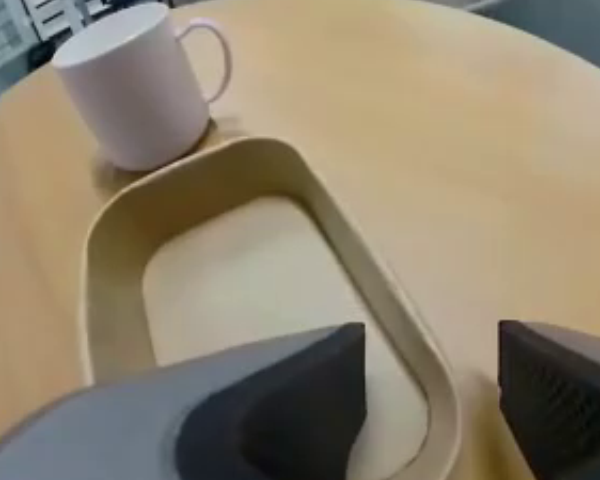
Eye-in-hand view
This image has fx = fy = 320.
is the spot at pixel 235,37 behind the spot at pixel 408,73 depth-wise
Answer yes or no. yes
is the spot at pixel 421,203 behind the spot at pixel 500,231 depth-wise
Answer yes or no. yes
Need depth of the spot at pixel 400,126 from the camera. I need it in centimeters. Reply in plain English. Looks like 21.5 centimeters.
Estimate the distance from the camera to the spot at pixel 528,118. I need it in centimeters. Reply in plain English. 19.2 centimeters or so.
